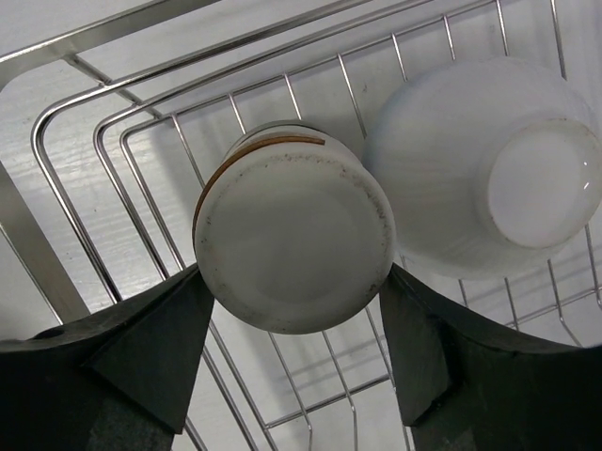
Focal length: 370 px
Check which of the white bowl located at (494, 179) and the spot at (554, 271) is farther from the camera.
spot at (554, 271)
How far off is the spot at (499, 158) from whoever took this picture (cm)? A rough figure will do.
14
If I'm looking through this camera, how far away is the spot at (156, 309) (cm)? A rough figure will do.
10
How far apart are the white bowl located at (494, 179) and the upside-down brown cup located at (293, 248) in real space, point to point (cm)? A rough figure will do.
9
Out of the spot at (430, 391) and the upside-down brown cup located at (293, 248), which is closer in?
spot at (430, 391)
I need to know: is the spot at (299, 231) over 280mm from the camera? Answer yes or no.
No.
